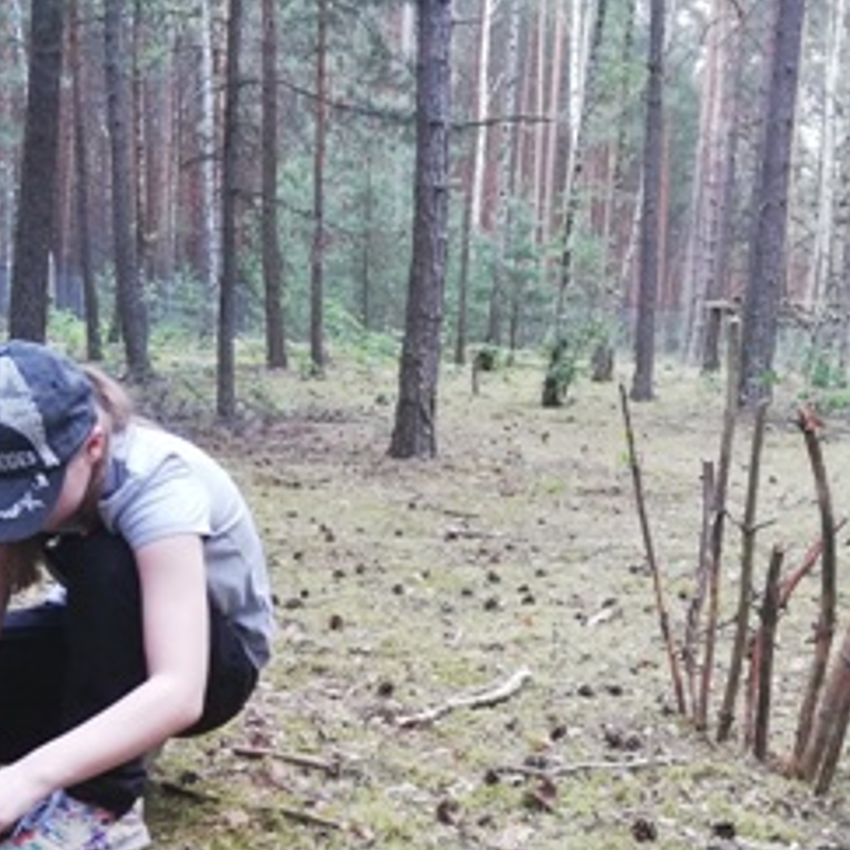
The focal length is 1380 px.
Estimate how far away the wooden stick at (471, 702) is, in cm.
385.9
